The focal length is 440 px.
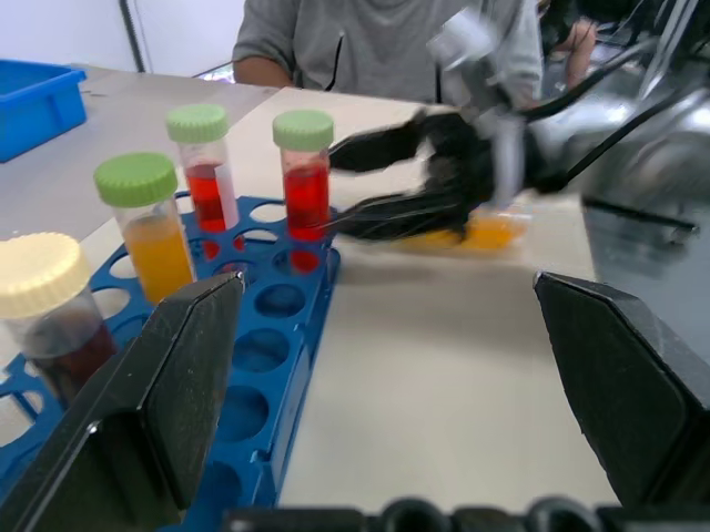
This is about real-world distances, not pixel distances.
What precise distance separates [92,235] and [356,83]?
0.63 metres

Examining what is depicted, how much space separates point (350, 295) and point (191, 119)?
0.490 feet

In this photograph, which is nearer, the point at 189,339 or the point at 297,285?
the point at 189,339

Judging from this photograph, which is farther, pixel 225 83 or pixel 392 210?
pixel 225 83

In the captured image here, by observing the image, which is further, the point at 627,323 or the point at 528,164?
the point at 528,164

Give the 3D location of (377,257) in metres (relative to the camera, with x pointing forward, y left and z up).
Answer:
(0.339, -0.017, 0.007)

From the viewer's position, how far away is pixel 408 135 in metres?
0.29

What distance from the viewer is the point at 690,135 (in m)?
0.24

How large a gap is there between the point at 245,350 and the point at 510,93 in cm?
19.4

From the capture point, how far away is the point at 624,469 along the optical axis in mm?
72

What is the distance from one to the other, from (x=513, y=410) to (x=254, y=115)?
1.582 feet

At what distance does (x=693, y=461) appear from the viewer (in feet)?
0.20

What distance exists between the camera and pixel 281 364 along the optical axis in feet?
0.69

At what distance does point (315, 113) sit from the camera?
25.4 cm

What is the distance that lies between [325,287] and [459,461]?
0.416 feet

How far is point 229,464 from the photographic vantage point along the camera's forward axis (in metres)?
0.17

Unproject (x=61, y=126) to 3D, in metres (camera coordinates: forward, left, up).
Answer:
(0.500, 0.339, 0.162)

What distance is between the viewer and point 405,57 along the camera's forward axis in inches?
30.62

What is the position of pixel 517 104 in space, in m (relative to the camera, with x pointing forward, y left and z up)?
(0.238, -0.088, 0.089)

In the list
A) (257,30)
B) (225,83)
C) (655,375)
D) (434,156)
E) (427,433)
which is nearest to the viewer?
(655,375)

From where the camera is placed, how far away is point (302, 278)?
9.86 inches

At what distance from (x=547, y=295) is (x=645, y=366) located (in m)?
0.03

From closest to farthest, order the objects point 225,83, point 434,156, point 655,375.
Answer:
point 655,375 < point 434,156 < point 225,83
